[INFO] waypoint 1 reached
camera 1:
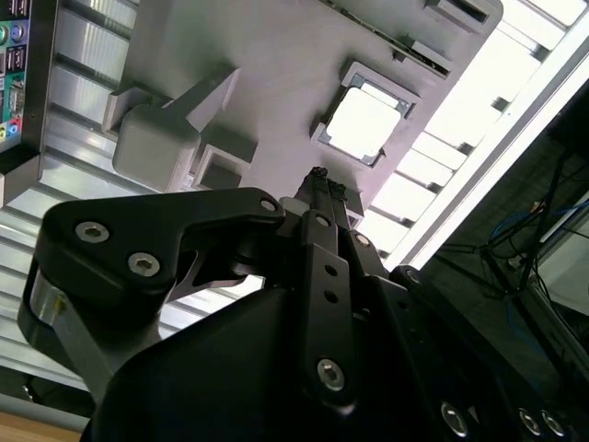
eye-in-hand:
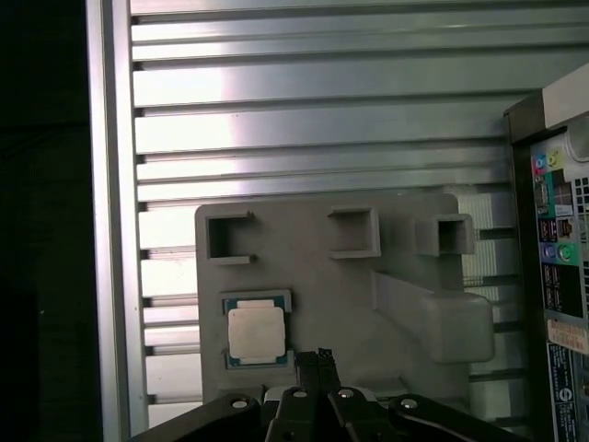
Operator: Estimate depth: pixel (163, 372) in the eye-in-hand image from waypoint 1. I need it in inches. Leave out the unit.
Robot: 11.8
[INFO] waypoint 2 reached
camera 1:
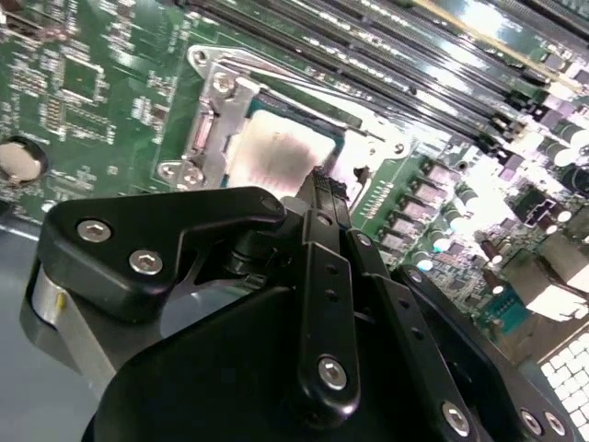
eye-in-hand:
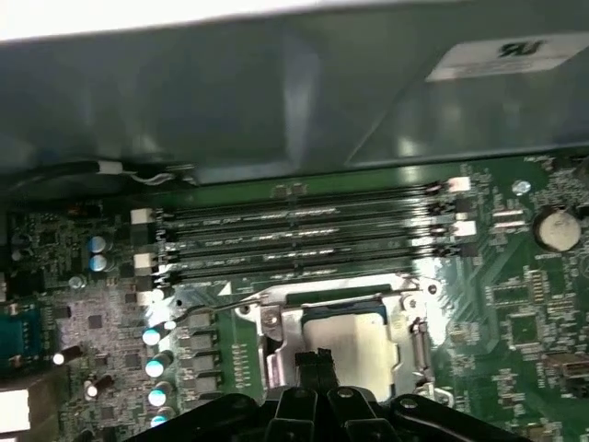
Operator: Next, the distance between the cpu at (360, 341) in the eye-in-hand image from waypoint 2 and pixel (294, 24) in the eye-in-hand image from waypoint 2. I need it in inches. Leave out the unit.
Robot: 5.8
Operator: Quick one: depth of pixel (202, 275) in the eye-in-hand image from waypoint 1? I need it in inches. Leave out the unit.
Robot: 11.7
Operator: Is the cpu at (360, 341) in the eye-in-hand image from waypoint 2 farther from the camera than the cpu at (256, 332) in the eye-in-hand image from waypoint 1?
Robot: No.
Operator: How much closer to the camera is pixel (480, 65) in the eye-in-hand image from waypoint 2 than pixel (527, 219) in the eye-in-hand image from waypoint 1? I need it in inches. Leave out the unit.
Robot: 8.3
